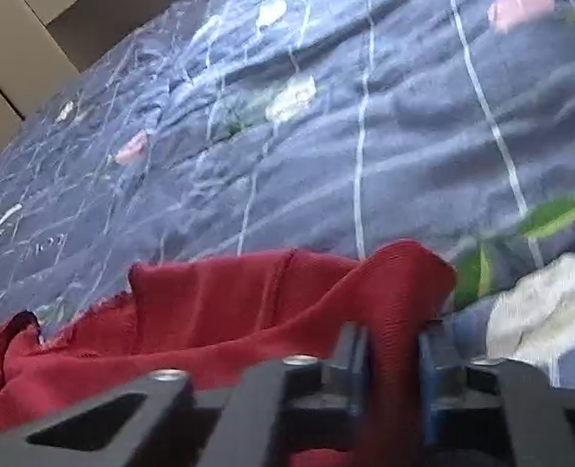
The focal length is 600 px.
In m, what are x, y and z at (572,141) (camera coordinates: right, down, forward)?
(0.114, -0.036, 0.221)

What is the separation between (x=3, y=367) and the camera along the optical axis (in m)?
0.389

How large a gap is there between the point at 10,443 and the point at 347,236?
0.209 m

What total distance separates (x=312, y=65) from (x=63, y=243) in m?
0.287

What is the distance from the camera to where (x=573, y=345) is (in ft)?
0.533

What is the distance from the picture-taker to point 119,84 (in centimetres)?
86.9

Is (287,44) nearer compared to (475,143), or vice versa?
(475,143)

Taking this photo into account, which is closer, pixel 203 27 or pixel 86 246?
pixel 86 246

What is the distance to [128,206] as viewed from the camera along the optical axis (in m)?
0.461

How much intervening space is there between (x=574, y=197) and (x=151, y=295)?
0.212 metres

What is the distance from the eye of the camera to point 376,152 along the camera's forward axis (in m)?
0.304

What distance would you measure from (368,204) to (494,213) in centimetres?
6.6

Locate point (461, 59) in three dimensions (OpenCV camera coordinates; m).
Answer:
(0.094, -0.095, 0.310)

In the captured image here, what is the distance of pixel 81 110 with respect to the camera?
91.2 cm

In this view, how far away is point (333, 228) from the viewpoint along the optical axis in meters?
0.277

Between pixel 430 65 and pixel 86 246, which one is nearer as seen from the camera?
pixel 430 65

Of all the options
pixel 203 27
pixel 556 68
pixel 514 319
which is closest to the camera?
pixel 514 319

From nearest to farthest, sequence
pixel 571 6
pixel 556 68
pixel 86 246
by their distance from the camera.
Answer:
pixel 556 68 < pixel 571 6 < pixel 86 246

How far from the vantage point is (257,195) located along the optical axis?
1.136ft

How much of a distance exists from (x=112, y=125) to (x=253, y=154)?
0.398 meters

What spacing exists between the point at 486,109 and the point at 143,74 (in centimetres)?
65.7

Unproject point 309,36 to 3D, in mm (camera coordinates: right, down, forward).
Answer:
(16, -165, 491)

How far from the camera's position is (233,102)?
0.470 meters
